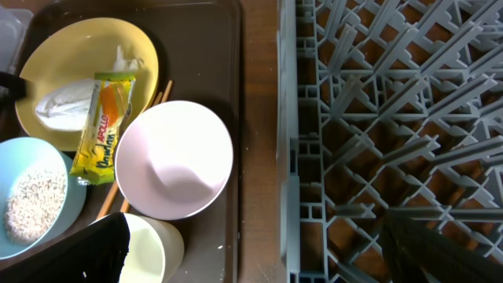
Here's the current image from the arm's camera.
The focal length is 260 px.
Seen in this image, does the gripper lie right or left of the rice scraps @ (31, 200)?
right
Which way should the gripper move sideways to get away from the white-pink bowl @ (174, 157), left or right?
right
Relative to the photo, should the white-pink bowl @ (174, 157) be pushed down or up so it arrives at the rice scraps @ (31, 200)?
down
